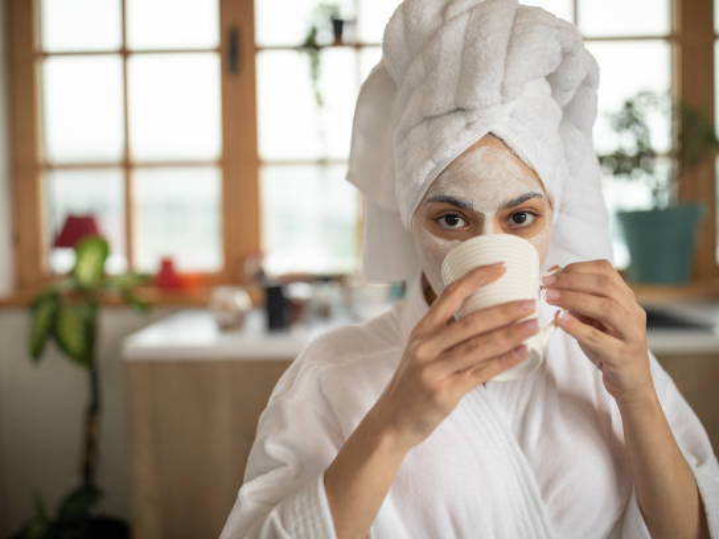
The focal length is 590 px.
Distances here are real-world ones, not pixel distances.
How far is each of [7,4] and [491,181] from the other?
8.41 ft

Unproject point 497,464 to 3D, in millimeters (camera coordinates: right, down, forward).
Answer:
(177, 250, 753)

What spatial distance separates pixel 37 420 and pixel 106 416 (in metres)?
0.28

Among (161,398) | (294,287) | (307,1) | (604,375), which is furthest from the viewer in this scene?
(307,1)

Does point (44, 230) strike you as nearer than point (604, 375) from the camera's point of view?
No

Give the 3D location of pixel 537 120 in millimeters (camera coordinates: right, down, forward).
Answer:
(216, -180, 710)

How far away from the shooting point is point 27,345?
2391mm

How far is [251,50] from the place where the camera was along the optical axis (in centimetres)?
240

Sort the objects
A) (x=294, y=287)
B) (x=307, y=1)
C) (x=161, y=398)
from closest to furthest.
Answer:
(x=161, y=398), (x=294, y=287), (x=307, y=1)

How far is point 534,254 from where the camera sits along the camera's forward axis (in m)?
0.61

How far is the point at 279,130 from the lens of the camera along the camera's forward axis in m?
2.46

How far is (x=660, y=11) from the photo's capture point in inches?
93.4

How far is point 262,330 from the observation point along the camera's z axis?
6.18 ft

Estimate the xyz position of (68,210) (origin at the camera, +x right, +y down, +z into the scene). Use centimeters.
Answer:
(-125, -25, 251)

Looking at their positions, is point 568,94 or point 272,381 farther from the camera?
point 272,381

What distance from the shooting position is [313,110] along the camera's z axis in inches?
95.2

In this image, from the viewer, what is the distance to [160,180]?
250 centimetres

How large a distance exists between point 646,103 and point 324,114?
1.19 m

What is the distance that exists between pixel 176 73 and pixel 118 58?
25cm

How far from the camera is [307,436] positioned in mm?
762

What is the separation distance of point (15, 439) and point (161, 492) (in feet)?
3.51

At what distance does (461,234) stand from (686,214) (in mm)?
1709

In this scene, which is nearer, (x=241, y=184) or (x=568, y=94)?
(x=568, y=94)
